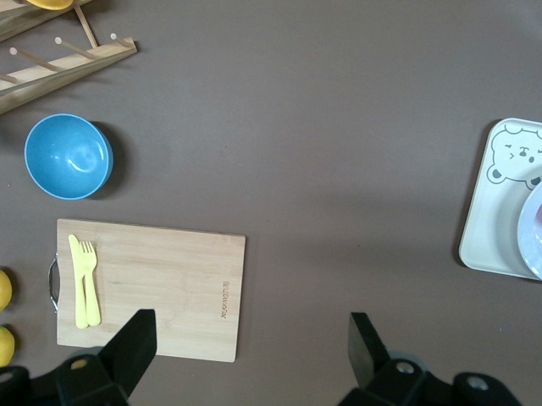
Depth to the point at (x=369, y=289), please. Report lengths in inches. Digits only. 23.4
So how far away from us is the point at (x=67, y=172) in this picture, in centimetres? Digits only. 54.9
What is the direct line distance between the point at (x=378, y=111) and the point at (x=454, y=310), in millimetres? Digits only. 388
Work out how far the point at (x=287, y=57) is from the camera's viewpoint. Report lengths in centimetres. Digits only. 54.1
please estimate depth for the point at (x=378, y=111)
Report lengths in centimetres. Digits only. 55.2
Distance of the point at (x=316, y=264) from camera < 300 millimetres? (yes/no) No
